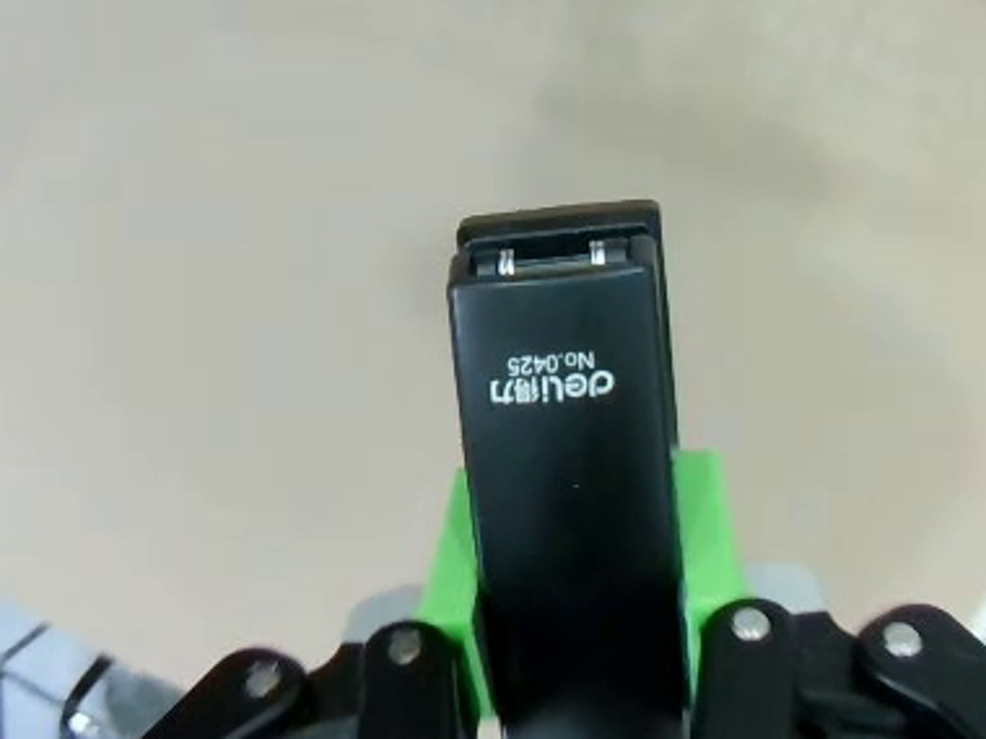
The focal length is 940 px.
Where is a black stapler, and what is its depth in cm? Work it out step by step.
Pixel: (561, 530)
Opposite edges: (472, 535), (679, 518)
Size in the image = √((679 - 472)² + (535 - 518)²) = 208 px
Physical size ≈ 2.7 cm
Depth = focal length × physical size / size in the image = 940 × 2.7 / 208 = 12.2 cm
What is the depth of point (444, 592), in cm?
11.8
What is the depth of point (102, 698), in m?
1.519
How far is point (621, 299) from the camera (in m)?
0.117
